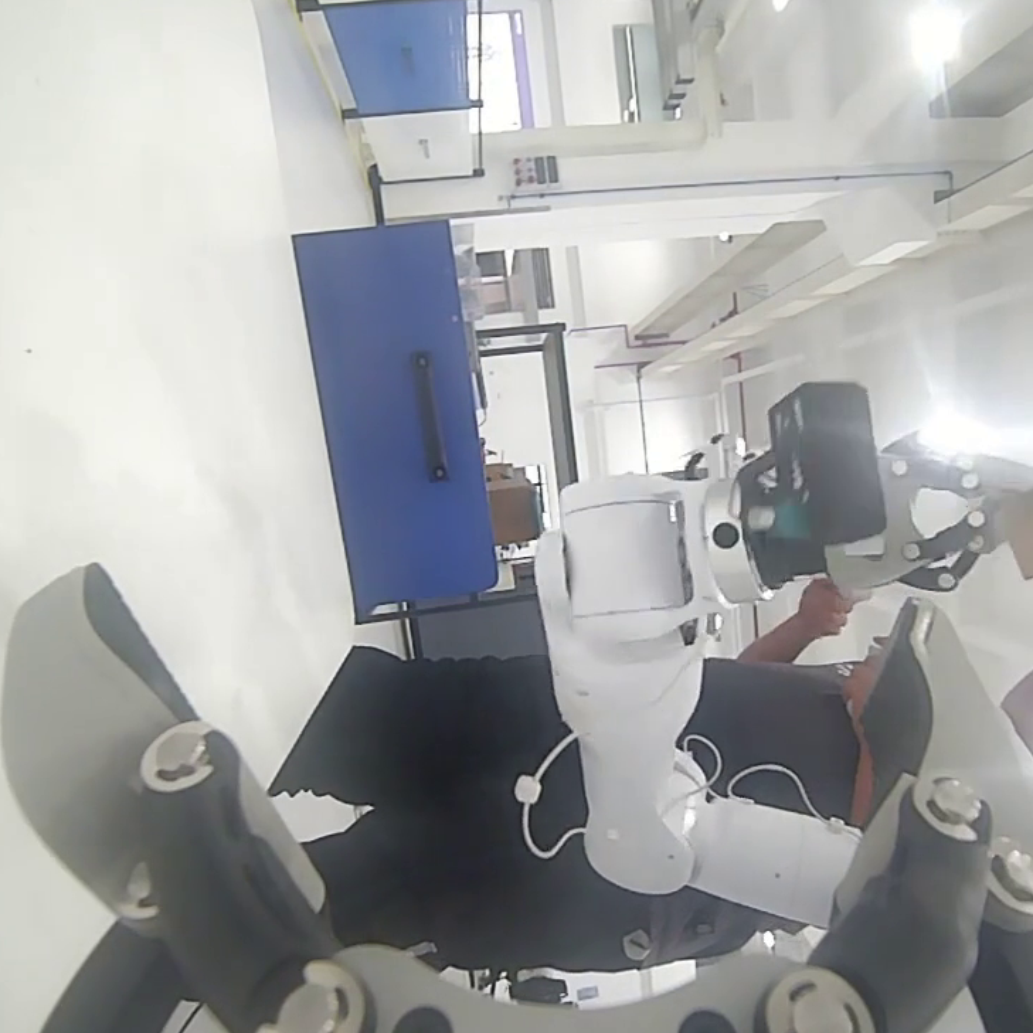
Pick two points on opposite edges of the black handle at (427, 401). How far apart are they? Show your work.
Physical size ~ 13.5 cm
Edges: (420, 351), (439, 480)
Apparent size = sqrt((439 - 420)**2 + (480 - 351)**2) = 130 px
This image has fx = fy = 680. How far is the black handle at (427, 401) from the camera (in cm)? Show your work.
Distance from the camera = focal length * physical size / apparent size = 680 * 13.5 / 130 = 70.6 cm
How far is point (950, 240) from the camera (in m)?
5.89
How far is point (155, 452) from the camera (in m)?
0.30
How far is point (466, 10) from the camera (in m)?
4.01
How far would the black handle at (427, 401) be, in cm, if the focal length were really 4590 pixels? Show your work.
Distance from the camera = focal length * physical size / apparent size = 4590 * 13.5 / 130 = 476.7 cm
